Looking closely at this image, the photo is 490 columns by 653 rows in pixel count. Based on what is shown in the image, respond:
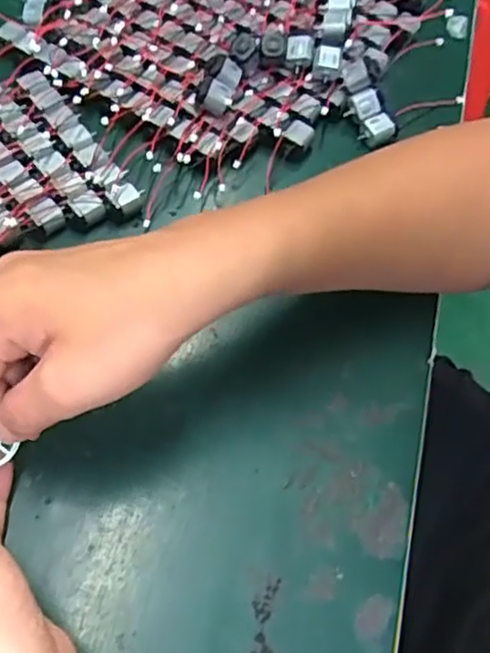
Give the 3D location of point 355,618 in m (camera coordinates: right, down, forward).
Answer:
(0.054, 0.147, 0.339)

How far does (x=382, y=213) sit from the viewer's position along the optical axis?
0.35m

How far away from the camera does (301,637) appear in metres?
0.33

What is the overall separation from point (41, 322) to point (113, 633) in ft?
0.54

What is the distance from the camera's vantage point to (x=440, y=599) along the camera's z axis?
1.401 feet

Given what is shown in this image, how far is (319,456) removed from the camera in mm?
375

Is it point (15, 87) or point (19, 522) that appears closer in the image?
point (19, 522)

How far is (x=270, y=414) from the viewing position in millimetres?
381

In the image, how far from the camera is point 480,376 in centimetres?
126.6

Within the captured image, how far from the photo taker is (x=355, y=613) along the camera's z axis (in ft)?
1.11

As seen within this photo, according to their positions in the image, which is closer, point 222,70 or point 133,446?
point 133,446

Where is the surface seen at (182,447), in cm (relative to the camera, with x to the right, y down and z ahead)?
(-3.6, 6.8, 37.0)

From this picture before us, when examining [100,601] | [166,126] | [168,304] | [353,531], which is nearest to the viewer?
[168,304]

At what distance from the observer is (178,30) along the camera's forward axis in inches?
19.38

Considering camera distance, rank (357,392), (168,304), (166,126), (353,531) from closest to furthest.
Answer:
(168,304)
(353,531)
(357,392)
(166,126)

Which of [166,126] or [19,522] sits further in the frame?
[166,126]

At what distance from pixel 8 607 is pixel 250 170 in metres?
0.32

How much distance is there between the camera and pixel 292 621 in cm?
33.3

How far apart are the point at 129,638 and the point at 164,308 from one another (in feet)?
0.56

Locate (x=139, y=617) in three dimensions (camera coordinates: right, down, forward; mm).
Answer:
(-53, 147, 326)

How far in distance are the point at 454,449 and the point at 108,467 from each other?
28.6 cm

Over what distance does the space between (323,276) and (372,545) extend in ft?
0.47

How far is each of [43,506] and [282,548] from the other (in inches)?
5.07
